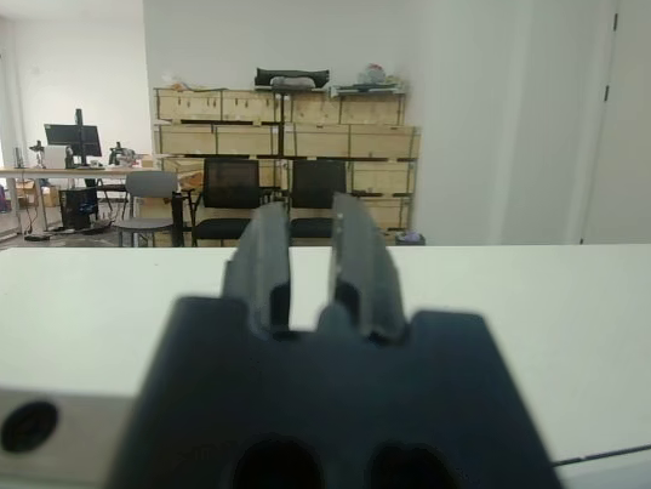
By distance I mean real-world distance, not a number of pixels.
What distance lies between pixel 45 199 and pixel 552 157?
4.31m

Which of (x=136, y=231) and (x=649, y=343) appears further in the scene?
(x=136, y=231)

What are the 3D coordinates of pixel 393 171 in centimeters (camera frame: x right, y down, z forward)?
(52.6, -56.7, 280.4)

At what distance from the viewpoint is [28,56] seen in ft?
12.46

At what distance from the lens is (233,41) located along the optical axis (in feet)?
8.57

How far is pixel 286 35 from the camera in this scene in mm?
2645

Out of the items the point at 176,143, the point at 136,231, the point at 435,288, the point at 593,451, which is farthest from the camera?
the point at 176,143

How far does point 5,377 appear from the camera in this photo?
27.4 cm

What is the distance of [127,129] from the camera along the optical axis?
13.231 feet

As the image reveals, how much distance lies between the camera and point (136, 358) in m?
0.31

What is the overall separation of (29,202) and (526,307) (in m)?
4.28

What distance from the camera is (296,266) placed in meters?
0.58

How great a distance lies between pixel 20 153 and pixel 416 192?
4.50 m

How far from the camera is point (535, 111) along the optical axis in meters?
2.42

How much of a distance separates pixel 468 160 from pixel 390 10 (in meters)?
1.28

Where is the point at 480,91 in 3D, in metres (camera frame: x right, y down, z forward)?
(1.036, -1.023, 2.434)

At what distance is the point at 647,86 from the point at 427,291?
242.3 centimetres

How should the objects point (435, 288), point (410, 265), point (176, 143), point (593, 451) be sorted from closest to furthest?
point (593, 451)
point (435, 288)
point (410, 265)
point (176, 143)

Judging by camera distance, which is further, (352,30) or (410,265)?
(352,30)

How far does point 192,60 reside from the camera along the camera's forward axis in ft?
8.56

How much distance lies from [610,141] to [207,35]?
2.80 metres

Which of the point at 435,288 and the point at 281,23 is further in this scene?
the point at 281,23

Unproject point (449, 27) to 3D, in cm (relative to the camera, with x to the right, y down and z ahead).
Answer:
(80.3, -141.3, 234.4)
